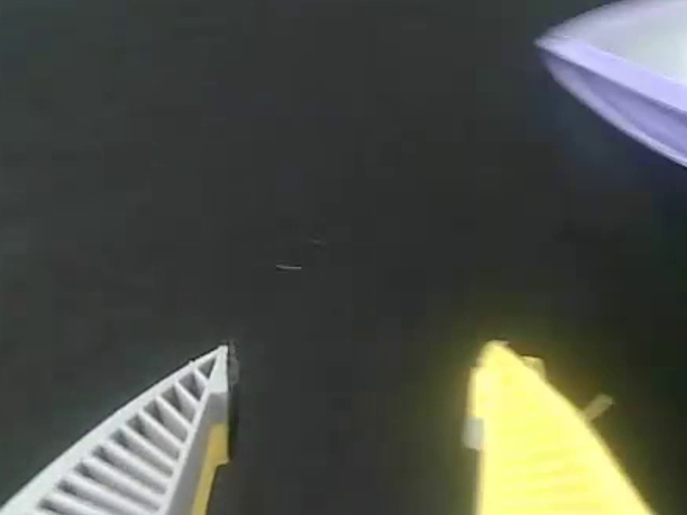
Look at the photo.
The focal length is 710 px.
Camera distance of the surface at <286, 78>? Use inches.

About 14.5 inches from the camera.

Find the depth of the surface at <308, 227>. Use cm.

Maybe 32.2 centimeters.

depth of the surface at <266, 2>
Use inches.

15.7 inches.

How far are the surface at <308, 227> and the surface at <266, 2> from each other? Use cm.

About 15.4 centimeters, straight-line.

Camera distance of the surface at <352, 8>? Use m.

Somewhere near 0.388 meters.

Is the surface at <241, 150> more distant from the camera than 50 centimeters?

no

